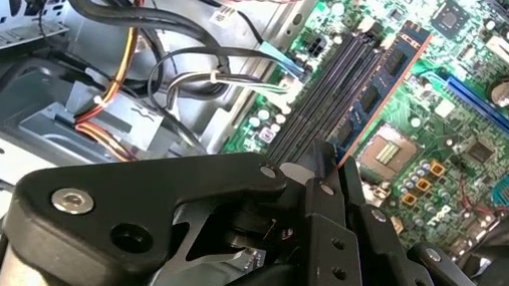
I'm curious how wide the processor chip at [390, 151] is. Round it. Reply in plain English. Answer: About 0.04 metres.
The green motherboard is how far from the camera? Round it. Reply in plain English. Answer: It's about 0.31 metres away.
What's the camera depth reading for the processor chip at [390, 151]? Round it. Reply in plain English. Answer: Roughly 0.34 metres.
